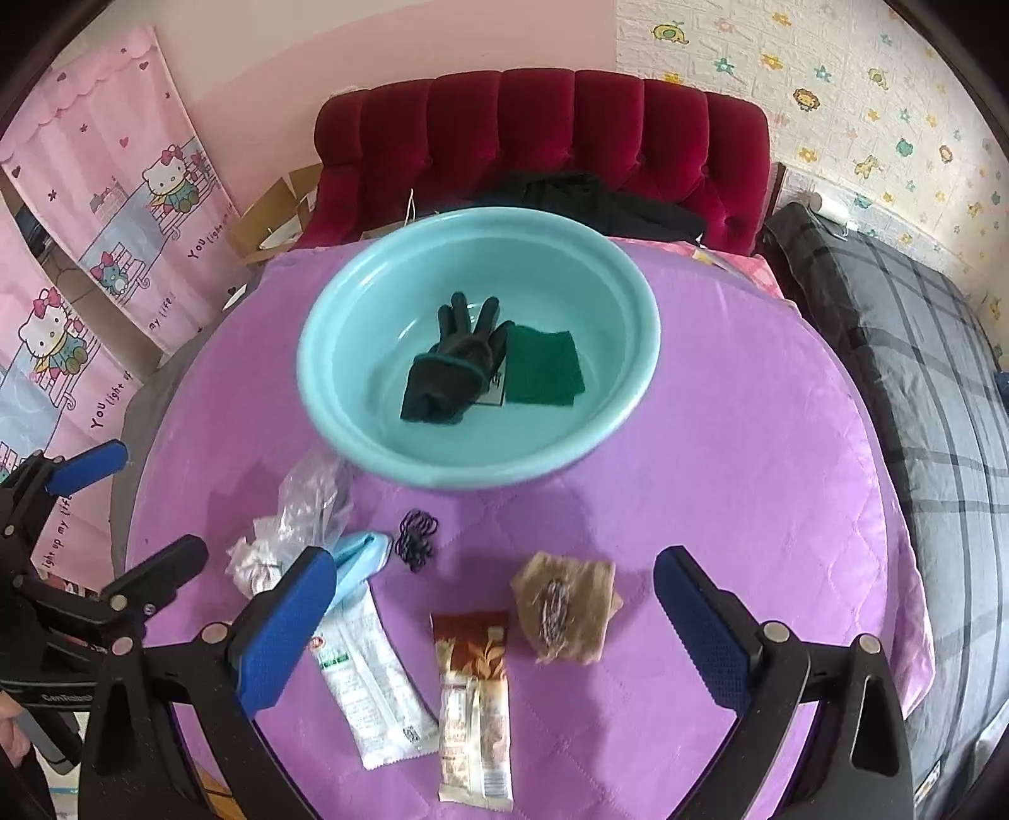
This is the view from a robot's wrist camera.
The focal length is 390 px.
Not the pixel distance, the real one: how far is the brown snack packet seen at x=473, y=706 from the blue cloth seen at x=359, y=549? 0.138 m
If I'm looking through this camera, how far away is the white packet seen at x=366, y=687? 0.229 m
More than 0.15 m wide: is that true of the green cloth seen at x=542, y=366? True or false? False
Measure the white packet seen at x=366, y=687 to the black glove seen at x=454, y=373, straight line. 0.254 m
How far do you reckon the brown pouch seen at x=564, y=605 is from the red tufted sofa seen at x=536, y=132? 0.994 m
